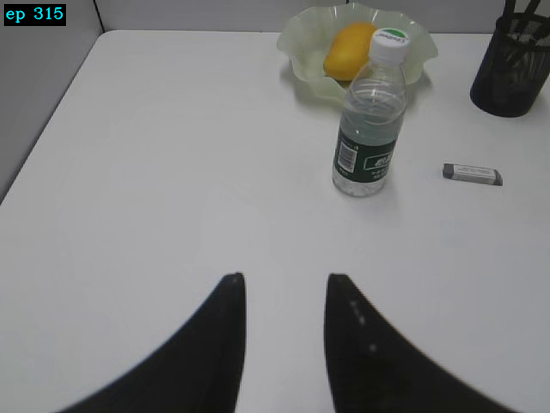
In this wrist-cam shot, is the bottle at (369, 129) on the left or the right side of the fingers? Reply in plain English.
Easy: right.

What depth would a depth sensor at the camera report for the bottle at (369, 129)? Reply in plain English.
About 39.0 centimetres.

